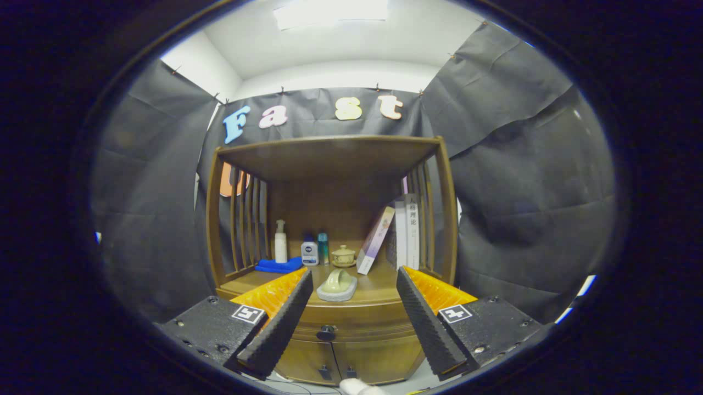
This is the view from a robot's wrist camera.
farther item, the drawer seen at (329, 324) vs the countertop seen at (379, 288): The countertop
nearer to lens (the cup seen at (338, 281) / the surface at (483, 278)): The cup seen at (338, 281)
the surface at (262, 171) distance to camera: 50.3 cm
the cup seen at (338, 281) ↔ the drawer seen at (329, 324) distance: 11.6 cm
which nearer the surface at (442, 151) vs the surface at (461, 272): The surface at (442, 151)
